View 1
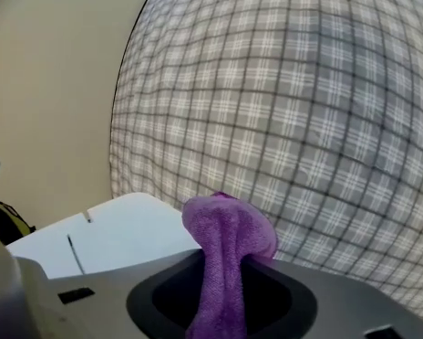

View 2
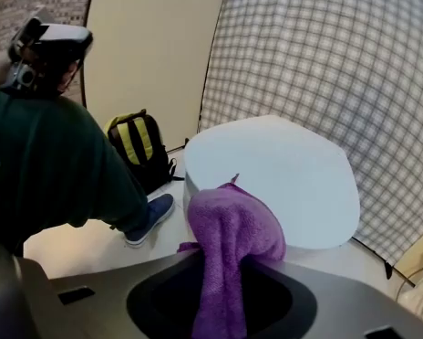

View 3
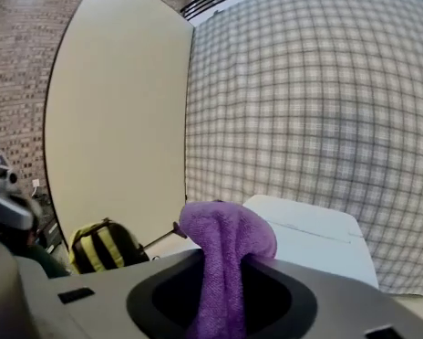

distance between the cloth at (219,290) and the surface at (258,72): 0.87 meters
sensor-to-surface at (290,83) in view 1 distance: 0.23 meters
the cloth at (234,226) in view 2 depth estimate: 0.09 meters
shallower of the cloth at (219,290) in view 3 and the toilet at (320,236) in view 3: the cloth
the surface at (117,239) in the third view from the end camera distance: 0.18 meters
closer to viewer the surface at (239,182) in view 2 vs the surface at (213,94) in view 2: the surface at (239,182) in view 2
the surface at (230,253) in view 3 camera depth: 0.09 meters
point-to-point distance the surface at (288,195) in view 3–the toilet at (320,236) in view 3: 0.34 meters
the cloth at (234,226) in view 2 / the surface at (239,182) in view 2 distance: 0.10 meters
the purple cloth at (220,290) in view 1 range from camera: 0.08 meters
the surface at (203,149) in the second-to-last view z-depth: 0.25 meters
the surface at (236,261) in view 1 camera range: 0.08 meters
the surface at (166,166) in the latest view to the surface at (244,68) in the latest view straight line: 0.83 meters
